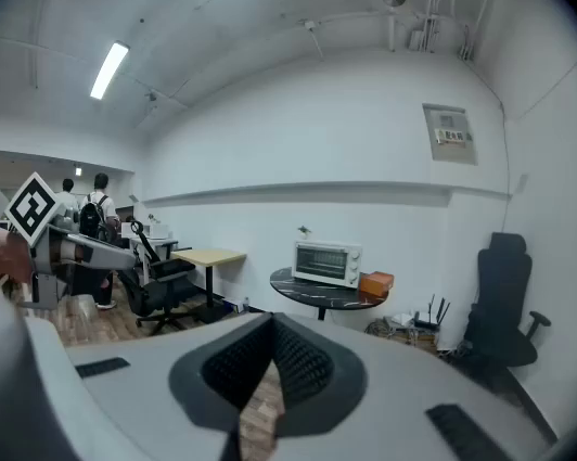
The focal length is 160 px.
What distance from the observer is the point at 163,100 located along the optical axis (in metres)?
1.876

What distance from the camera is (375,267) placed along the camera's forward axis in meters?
1.342

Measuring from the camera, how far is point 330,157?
134.4 centimetres

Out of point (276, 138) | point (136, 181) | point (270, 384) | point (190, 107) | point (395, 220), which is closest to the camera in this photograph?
point (270, 384)

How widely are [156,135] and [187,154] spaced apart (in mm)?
1673

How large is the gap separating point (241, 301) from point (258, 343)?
2.019 m

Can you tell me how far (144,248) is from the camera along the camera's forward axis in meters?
1.888

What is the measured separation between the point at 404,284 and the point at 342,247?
2.812ft

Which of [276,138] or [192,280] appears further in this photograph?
[192,280]

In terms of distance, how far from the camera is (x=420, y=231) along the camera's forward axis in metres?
1.206

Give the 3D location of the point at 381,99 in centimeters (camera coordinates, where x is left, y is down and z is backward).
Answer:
(-86.5, -119.5, -116.2)

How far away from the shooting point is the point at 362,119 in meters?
1.235

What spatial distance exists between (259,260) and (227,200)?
2.872ft

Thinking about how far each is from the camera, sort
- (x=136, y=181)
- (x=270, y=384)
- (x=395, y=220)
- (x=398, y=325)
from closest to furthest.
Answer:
(x=270, y=384) < (x=398, y=325) < (x=395, y=220) < (x=136, y=181)

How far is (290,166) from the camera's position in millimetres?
1484

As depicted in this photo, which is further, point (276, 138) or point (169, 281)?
point (276, 138)

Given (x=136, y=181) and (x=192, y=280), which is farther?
(x=136, y=181)

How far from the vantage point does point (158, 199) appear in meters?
2.460

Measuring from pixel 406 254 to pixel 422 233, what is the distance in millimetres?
227

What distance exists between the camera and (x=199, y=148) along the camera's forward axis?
2.017 m

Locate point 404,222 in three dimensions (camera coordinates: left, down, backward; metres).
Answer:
(-0.993, -0.067, -1.258)

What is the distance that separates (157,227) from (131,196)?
68.95 inches

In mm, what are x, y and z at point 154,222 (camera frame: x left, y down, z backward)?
(2189, -131, -2193)
